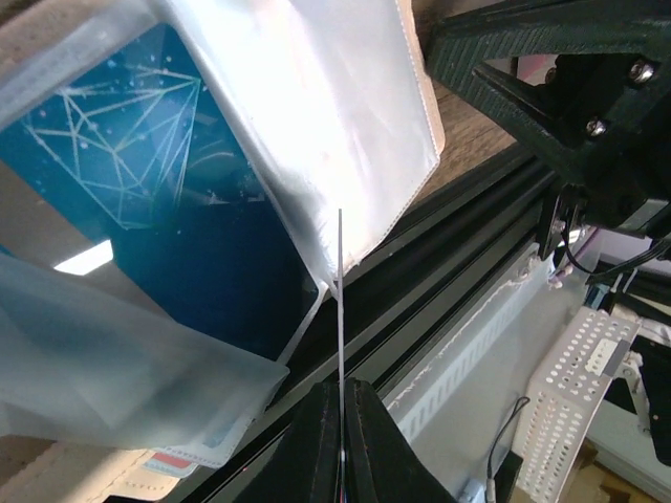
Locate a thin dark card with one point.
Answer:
(340, 304)

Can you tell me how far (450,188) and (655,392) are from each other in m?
1.309

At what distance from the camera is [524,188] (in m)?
0.286

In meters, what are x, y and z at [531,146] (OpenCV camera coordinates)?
(0.071, -0.041, 0.152)

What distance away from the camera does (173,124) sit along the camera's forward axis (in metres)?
0.087

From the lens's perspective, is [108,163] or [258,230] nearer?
[108,163]

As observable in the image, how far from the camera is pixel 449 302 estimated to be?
0.799ft

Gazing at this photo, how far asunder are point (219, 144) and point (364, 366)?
12.6 centimetres

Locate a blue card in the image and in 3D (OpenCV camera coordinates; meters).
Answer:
(115, 157), at (-0.044, -0.019, 0.080)

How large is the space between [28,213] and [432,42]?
0.405ft

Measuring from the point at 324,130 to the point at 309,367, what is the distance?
3.50 inches

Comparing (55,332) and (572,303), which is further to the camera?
(572,303)

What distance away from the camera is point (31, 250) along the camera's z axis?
0.246 ft

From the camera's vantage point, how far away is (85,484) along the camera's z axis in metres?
0.094

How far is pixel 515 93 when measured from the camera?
0.487ft

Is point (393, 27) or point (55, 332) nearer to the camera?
point (55, 332)

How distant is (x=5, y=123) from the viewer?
0.219 ft

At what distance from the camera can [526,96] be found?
153mm

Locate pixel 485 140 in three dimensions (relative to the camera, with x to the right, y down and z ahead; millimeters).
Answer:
(75, -59, 211)
